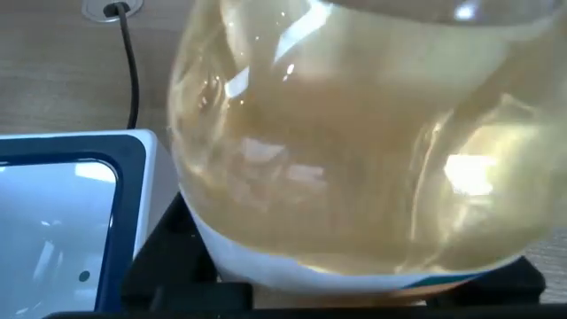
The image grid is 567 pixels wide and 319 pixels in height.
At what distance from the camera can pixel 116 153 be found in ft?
0.388

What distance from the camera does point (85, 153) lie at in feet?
0.393

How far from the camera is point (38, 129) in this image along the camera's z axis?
21.1 centimetres

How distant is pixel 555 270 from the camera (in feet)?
0.532

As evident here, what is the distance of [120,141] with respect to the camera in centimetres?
12.1

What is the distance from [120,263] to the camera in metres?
0.100

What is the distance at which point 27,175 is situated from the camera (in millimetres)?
120

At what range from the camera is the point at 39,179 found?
0.119m

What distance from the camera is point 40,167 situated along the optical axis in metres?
0.121
